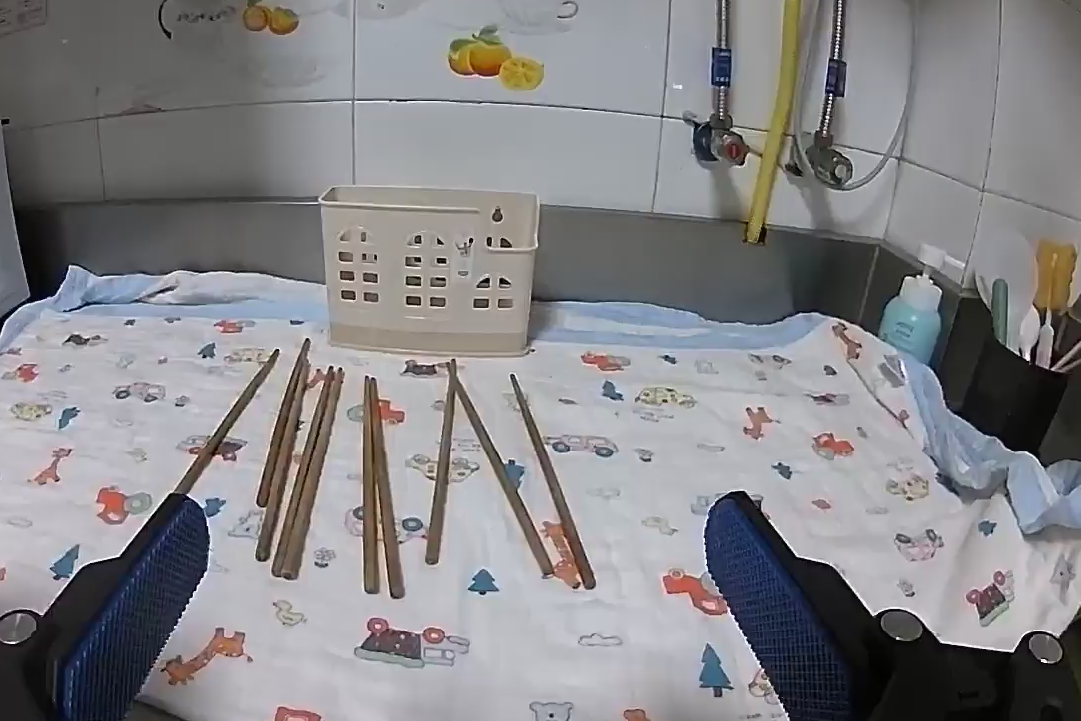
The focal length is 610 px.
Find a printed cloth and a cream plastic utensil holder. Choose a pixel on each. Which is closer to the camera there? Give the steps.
Printed cloth: at (504, 676), depth ≈ 27.3 cm
Cream plastic utensil holder: at (428, 272), depth ≈ 54.8 cm
Compare the depths: 27.3 < 54.8
Answer: printed cloth
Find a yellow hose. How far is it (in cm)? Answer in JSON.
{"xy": [787, 115], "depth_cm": 57.1}
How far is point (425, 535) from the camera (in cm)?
36.9
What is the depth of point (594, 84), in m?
0.602
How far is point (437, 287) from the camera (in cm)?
55.3
